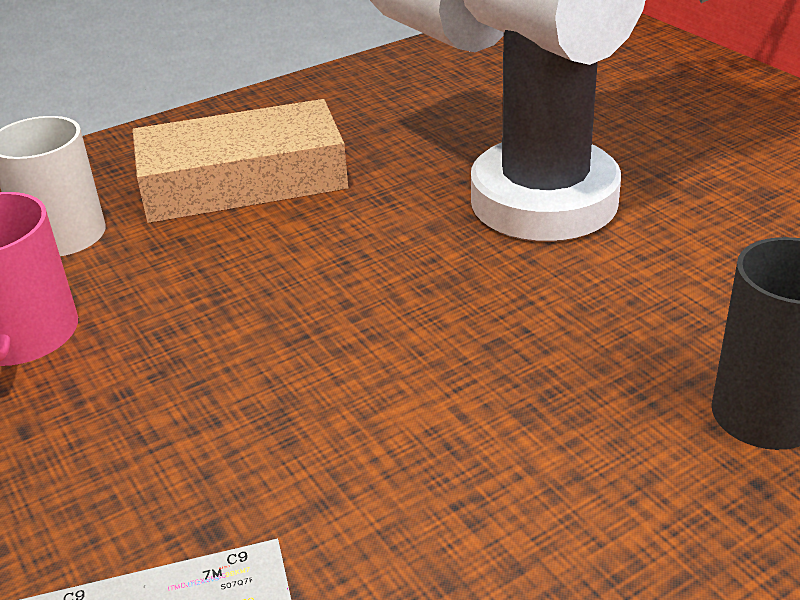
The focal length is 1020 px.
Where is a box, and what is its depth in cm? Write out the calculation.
Location: (238, 160)
Endpoints: (137, 176), (343, 144)
Apparent size = √((343 − 137)² + (176 − 144)²) = 208 px
Actual size ≈ 17.4 cm
Distance = focal length × actual size / apparent size = 1020 × 17.4 / 208 = 85.3 cm
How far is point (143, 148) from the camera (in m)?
0.879
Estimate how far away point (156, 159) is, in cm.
86.2
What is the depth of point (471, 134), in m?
0.968
